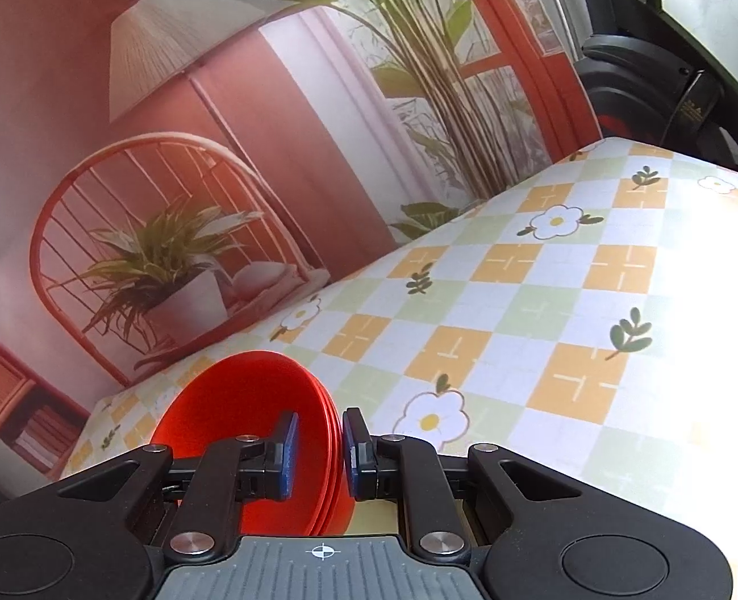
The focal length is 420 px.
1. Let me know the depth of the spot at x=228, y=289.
The depth at the spot at x=228, y=289 is 636 millimetres.
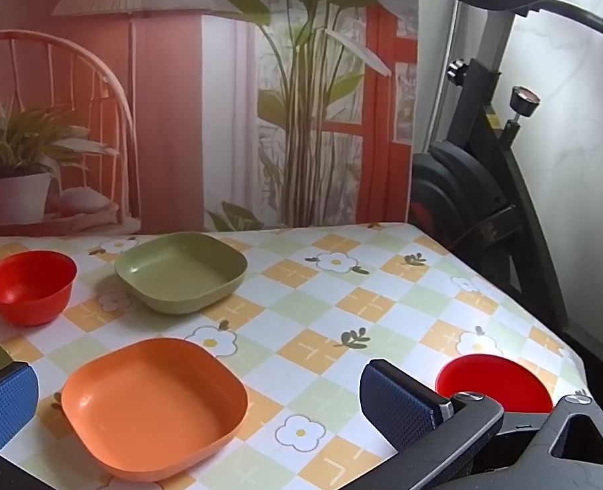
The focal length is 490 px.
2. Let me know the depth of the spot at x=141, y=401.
The depth at the spot at x=141, y=401 is 422 millimetres.
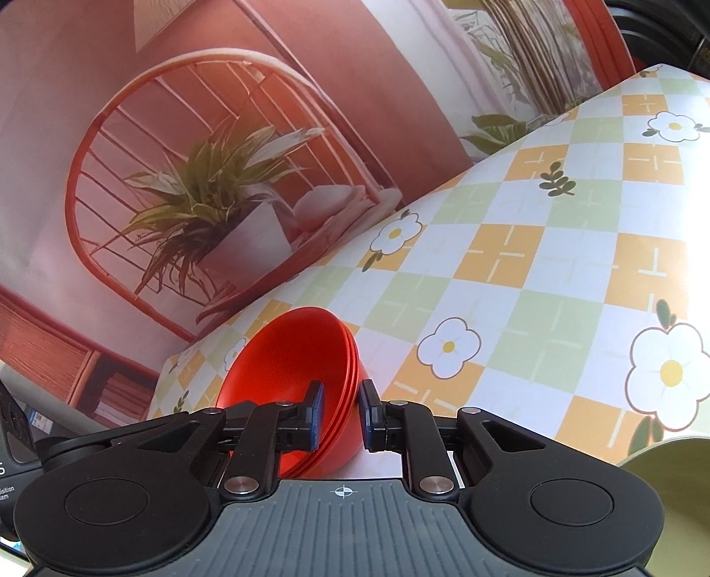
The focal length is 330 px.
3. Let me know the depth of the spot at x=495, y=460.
The depth at the spot at x=495, y=460 is 61 millimetres.
